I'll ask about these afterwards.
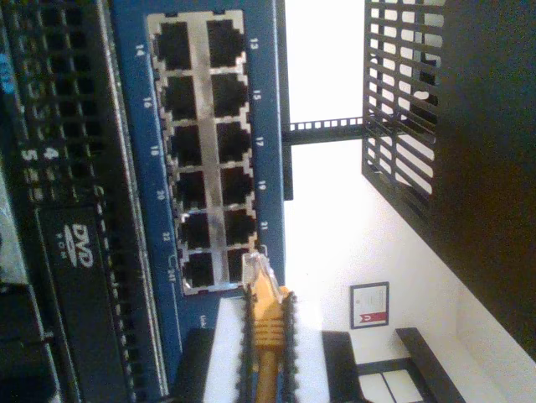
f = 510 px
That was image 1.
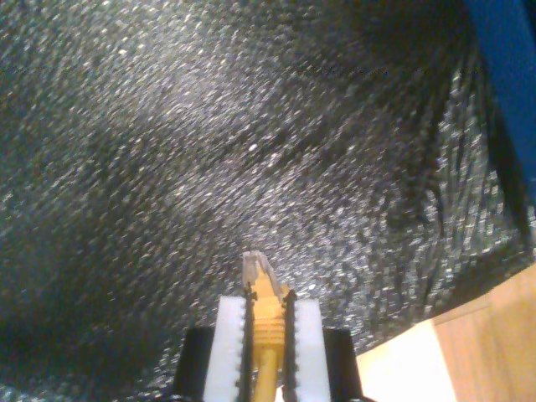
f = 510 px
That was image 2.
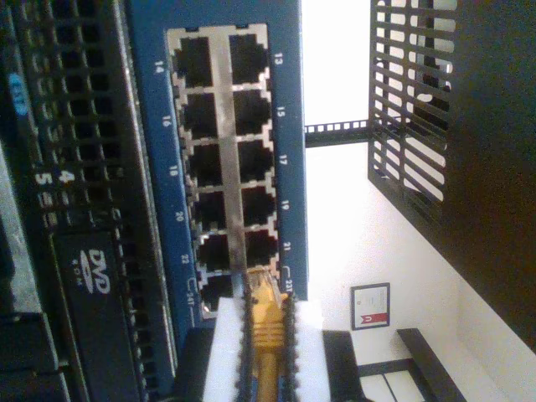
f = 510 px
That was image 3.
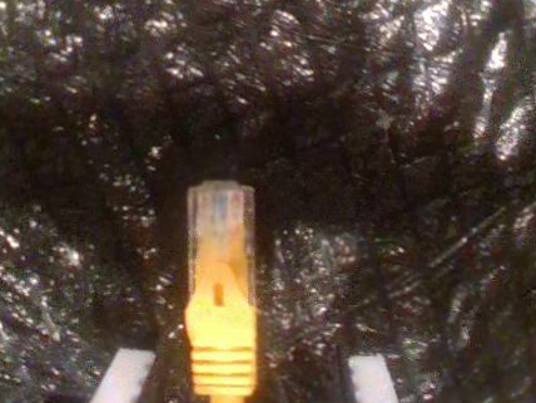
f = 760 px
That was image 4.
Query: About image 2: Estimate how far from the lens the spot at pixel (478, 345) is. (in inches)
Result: Roughly 49.1 inches from the viewpoint.
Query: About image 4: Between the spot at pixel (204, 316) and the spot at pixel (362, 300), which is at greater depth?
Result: The spot at pixel (362, 300), I'd say.
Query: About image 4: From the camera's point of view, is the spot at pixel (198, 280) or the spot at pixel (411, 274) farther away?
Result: My answer is the spot at pixel (411, 274).
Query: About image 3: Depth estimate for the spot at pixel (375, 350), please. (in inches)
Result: It's roughly 153.4 inches from the lens.
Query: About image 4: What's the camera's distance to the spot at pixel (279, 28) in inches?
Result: Roughly 5.1 inches from the viewpoint.
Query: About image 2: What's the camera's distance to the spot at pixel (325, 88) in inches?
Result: I'd estimate 15.4 inches.
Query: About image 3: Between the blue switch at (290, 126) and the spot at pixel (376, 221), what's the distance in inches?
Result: I'd say 122.0 inches.
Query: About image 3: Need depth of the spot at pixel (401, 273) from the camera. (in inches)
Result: Looks like 142.9 inches.
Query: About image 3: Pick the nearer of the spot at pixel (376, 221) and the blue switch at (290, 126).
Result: The blue switch at (290, 126) is closer.
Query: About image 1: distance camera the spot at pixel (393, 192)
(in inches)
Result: It's about 20.6 inches away.
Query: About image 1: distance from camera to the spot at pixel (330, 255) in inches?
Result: The depth is 126.4 inches.
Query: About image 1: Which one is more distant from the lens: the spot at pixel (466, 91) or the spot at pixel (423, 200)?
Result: The spot at pixel (423, 200), by depth.
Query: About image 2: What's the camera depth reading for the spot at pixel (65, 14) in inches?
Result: Approximately 14.2 inches.
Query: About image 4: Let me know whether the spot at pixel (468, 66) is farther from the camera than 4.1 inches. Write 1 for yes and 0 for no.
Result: 1
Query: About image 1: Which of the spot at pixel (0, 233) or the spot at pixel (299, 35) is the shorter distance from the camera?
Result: Going with the spot at pixel (0, 233).
